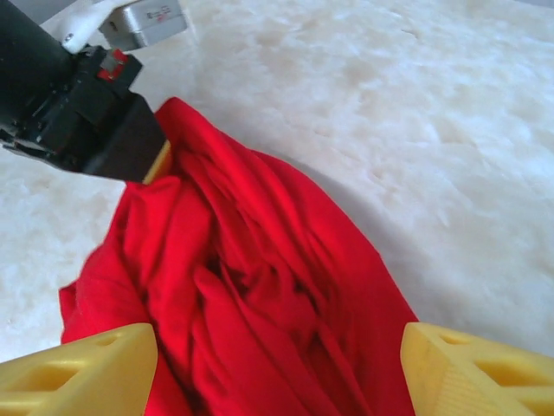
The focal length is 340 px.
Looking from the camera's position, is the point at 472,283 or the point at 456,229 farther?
the point at 456,229

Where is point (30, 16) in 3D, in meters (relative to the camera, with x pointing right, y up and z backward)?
(-0.409, 0.324, -0.560)

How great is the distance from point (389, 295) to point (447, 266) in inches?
3.19

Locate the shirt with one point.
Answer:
(260, 287)

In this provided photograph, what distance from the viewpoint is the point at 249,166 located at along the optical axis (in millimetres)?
236

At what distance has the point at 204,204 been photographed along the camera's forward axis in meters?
0.232

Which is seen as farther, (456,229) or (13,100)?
(456,229)

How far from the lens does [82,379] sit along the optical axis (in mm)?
63

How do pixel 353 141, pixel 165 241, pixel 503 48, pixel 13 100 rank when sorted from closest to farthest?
pixel 13 100 → pixel 165 241 → pixel 353 141 → pixel 503 48

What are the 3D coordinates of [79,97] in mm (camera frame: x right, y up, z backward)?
(-96, 55, -163)

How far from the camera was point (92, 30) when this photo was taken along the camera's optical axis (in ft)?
0.633

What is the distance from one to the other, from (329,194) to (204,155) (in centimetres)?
12.2

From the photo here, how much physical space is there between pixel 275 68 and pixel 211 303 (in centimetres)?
30.9

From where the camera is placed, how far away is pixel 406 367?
9.1cm

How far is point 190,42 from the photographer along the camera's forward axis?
1.486ft

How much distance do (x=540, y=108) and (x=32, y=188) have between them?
0.524 metres

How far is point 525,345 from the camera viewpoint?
0.233 meters

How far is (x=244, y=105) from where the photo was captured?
0.382 m
